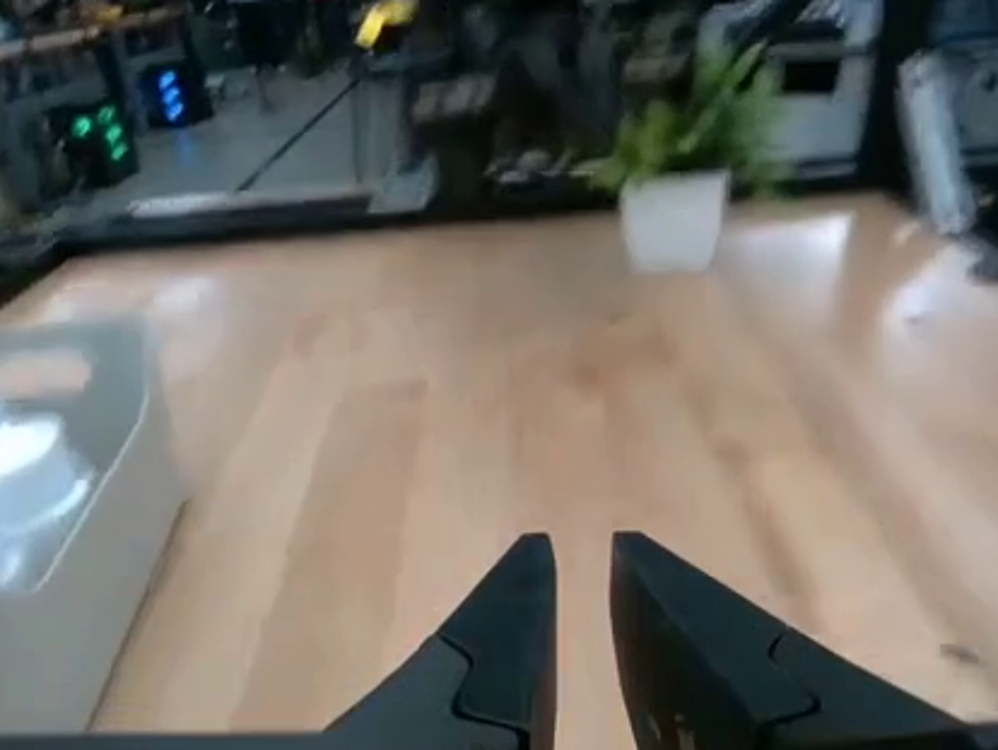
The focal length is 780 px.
Input: To pick up the white pot, how wide is it across? I need it in cm.
Output: 6.6
Input: What is the distance between the camera and the white pot? I need it in cm.
Output: 50.9
Input: What distance separates the plant from the camera? I need it in cm.
Output: 48.2
